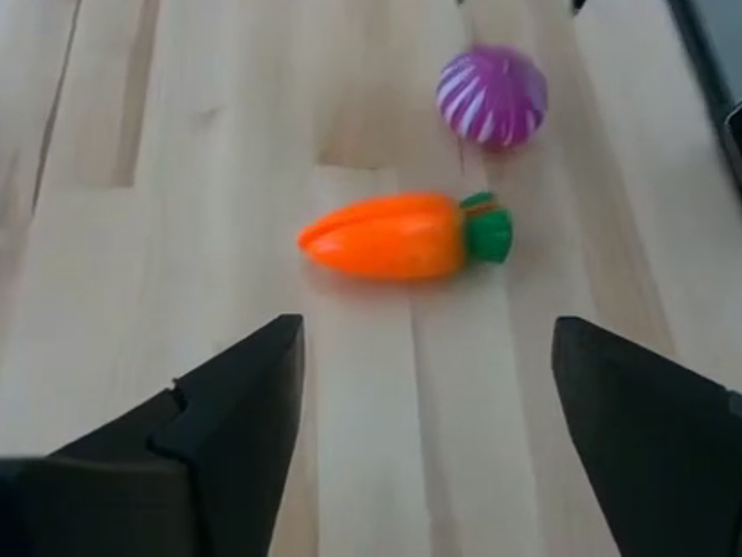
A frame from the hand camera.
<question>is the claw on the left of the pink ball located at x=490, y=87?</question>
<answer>yes</answer>
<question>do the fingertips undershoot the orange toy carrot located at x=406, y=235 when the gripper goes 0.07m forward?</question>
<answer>yes</answer>
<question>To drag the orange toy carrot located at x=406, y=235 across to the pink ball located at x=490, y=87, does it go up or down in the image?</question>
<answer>up</answer>
